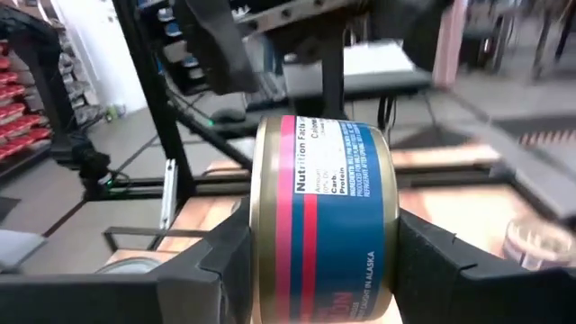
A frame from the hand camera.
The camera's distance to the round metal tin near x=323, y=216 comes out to 85 millimetres.
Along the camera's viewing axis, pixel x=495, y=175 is 626 millimetres out.
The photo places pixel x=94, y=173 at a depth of 707 millimetres.
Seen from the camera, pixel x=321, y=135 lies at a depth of 99 millimetres.
